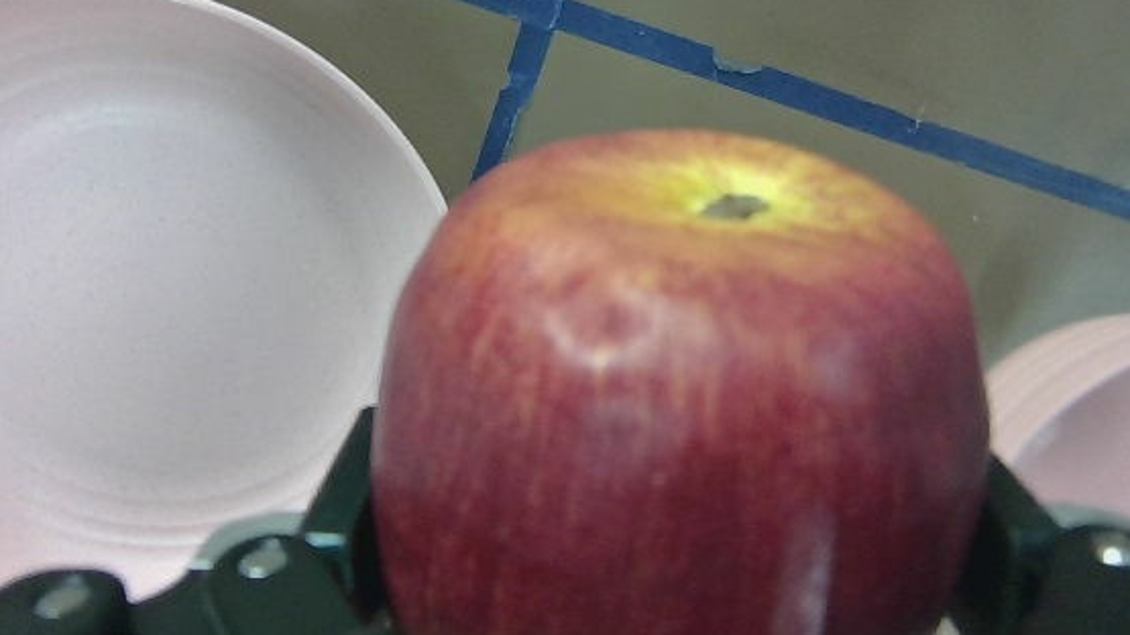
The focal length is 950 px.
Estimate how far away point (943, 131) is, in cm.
31.5
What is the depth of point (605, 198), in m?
0.12
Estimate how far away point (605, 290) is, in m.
0.10
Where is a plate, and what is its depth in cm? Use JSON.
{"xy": [174, 224], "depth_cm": 29.3}
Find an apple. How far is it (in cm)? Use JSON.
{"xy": [681, 440], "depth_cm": 9.6}
